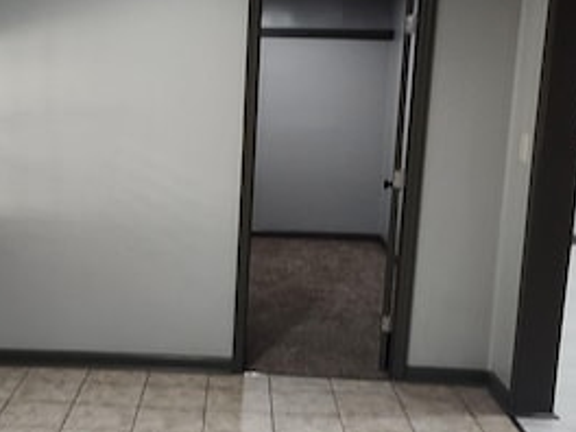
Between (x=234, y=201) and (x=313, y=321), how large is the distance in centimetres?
148

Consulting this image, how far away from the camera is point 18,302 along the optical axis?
478 centimetres

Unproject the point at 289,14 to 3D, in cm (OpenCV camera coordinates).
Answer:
(-1, -187, 850)

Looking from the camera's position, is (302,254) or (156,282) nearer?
(156,282)

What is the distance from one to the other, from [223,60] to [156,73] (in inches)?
14.0

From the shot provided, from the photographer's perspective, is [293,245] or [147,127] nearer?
[147,127]

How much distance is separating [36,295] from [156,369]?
783mm

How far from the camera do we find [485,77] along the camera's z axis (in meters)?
4.76

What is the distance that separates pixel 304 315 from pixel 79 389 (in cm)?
197

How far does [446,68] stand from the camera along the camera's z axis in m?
4.73

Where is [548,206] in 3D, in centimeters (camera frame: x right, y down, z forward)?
(119, -4, 437)

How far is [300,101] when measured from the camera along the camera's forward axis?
28.4 feet

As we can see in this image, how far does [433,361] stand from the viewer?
4.95 meters

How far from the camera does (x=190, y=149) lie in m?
4.71

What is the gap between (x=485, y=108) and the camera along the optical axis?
478 centimetres

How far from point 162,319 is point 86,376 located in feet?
1.70

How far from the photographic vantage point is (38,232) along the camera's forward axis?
473 centimetres

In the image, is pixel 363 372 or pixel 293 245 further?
pixel 293 245

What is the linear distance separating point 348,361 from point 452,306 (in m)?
0.70

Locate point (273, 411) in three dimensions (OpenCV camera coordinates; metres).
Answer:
(-0.07, 0.97, 4.45)

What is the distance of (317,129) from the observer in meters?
8.71
